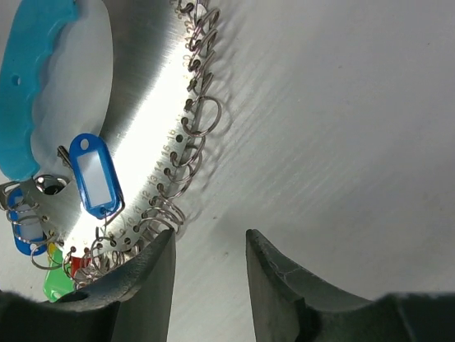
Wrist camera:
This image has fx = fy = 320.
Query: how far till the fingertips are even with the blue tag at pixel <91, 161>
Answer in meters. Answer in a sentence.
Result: Along the gripper's pointing direction, the blue tag at pixel <91, 161> lies ahead of the fingertips by 0.049 meters.
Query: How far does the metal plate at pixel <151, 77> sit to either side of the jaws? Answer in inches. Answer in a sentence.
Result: The off-center distance of the metal plate at pixel <151, 77> from the gripper centerline is 1.3 inches to the left.
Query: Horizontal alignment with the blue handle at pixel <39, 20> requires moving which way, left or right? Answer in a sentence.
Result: Horizontally, the blue handle at pixel <39, 20> is offset from the gripper to the left.
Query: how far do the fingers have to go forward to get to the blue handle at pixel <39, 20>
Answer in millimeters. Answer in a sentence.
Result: Only counting the approach direction, the blue handle at pixel <39, 20> is forward of the fingertip plane by 108 millimeters.
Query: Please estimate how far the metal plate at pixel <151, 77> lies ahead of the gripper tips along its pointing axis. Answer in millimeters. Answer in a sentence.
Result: Counting only the direction the gripper points, the metal plate at pixel <151, 77> is ahead of the jaw tips by 80 millimeters.
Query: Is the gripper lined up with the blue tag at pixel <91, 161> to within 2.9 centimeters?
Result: No.
